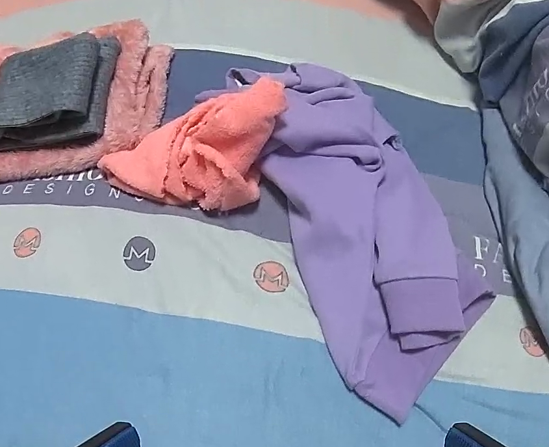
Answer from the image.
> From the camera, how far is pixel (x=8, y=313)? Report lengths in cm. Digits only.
47.4
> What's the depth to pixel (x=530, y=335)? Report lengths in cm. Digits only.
45.5
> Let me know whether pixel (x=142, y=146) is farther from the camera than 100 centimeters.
No.
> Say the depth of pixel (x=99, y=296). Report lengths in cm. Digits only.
48.1
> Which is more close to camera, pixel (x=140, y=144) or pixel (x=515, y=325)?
pixel (x=515, y=325)
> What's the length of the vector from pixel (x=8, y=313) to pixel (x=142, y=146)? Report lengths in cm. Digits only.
24.1
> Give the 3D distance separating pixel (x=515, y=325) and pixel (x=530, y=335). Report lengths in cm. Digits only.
2.1
